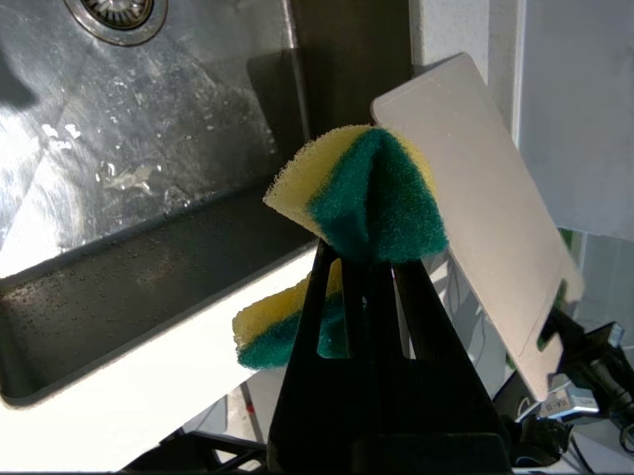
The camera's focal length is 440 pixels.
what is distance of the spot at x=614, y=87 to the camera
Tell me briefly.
53.4 cm from the camera.

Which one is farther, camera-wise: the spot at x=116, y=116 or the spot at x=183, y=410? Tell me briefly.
The spot at x=116, y=116, by depth.

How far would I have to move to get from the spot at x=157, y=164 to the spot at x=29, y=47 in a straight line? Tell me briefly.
Straight line: 17.2 cm.

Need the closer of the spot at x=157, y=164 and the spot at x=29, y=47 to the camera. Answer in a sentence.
I'd say the spot at x=29, y=47.

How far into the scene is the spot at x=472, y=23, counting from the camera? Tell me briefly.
Close to 55.9 cm.

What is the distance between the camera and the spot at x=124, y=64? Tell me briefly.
Maybe 50.5 cm.

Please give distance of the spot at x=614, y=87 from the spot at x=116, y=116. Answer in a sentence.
I'd say 60.0 cm.

